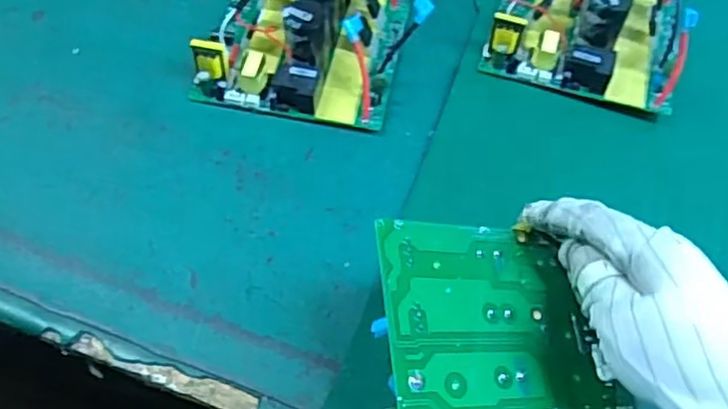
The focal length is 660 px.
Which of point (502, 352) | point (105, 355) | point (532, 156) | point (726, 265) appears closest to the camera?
point (502, 352)

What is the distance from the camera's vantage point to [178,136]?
458 millimetres

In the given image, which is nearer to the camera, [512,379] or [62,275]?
[512,379]

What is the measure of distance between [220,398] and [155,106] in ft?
0.720

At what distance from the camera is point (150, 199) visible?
1.397 ft

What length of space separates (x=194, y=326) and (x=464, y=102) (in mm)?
247

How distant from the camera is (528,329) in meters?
0.323

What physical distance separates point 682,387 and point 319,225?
233mm

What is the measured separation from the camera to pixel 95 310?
381 mm

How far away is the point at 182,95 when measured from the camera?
0.481 meters

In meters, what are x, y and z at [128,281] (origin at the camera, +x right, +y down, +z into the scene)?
(-0.140, 0.046, 0.393)

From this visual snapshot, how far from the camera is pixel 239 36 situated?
1.657 feet

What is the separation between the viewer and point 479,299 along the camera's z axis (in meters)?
0.319

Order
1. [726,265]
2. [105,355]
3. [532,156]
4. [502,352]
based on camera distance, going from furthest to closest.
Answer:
[532,156] > [726,265] > [105,355] > [502,352]

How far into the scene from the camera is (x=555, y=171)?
18.70 inches

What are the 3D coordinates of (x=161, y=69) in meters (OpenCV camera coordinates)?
(-0.149, -0.099, 0.494)

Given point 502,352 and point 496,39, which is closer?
point 502,352

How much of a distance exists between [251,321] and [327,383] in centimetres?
5.9

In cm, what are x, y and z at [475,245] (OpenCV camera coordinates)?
(5.6, 2.1, 33.1)

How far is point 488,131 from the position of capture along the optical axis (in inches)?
18.88

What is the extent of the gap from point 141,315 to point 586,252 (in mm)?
247

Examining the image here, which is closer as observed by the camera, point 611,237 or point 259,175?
point 611,237

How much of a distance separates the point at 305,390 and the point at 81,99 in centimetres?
26.8
